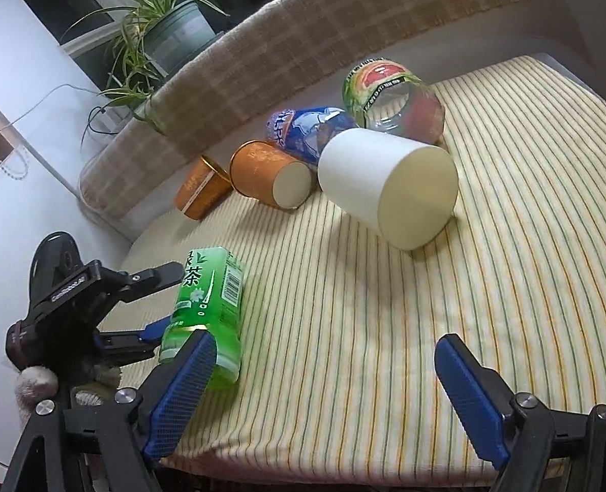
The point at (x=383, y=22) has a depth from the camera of 317 mm.
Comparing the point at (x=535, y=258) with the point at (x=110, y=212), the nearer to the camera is the point at (x=535, y=258).
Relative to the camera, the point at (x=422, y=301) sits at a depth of 190 mm.
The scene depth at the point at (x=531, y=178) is 187 mm.
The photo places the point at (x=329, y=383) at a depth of 192 mm.
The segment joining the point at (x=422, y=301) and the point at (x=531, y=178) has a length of 129 mm.
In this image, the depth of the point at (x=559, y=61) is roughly 289 mm.
